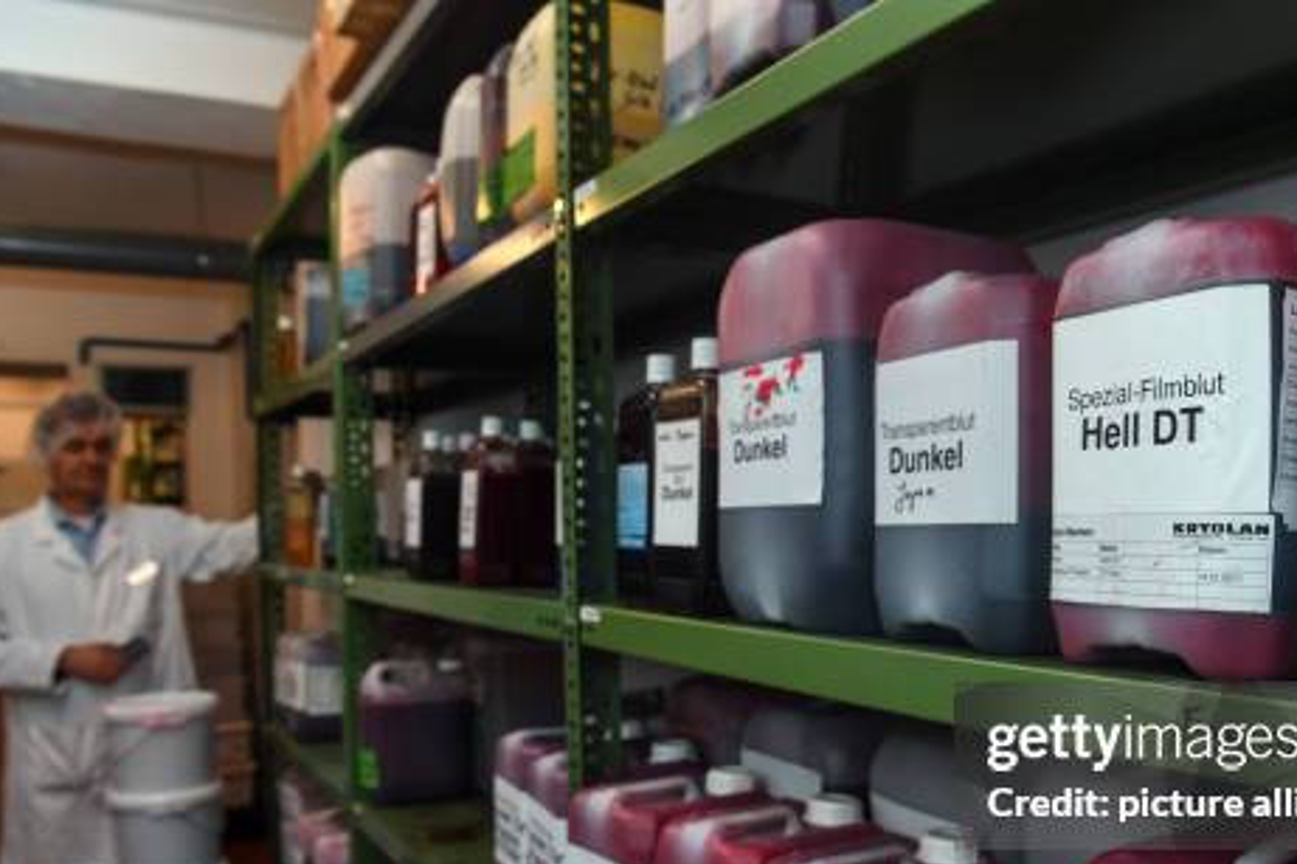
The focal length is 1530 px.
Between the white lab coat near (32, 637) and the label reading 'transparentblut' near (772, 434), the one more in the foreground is the label reading 'transparentblut'.
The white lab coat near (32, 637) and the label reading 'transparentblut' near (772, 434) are 2.68 meters apart.
